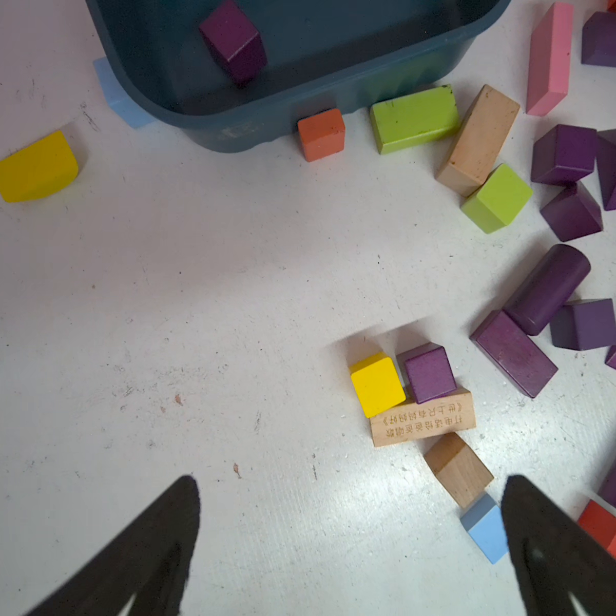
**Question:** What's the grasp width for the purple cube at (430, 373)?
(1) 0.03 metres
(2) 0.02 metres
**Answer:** 1

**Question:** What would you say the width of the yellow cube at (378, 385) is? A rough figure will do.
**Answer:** 0.03 metres

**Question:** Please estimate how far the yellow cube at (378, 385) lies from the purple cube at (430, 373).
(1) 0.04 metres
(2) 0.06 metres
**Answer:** 1

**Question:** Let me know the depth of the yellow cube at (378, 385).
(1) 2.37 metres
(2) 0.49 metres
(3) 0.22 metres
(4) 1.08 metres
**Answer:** 3

